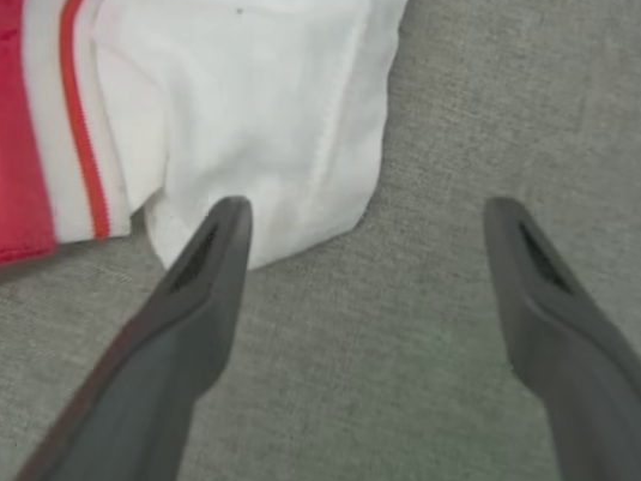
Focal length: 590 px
[request] Measure the straight-line distance from the point at x=42, y=274 to the point at x=606, y=84. Give it in centimetres.
[reply] 16 cm
[request] Measure the straight-line distance from the point at x=326, y=462 to the point at x=458, y=186. Give it in centimetres.
[reply] 8 cm
[request] Measure the straight-line distance from the point at x=161, y=263 to the point at x=338, y=340. Give it in centimetres.
[reply] 5 cm
[request] What's the distance to the point at x=606, y=84 from the camera position (centimetres)?
[reply] 16 cm
